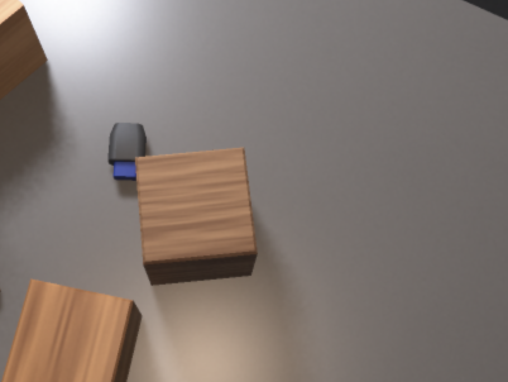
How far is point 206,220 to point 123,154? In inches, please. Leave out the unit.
2.9
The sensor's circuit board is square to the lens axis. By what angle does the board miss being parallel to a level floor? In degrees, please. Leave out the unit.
19
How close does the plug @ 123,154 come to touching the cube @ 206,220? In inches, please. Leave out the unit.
0.2
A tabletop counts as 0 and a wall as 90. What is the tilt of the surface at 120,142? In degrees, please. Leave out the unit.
2
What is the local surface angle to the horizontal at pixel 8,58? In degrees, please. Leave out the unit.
90
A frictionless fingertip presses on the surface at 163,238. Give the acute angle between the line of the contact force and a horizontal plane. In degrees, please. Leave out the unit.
90
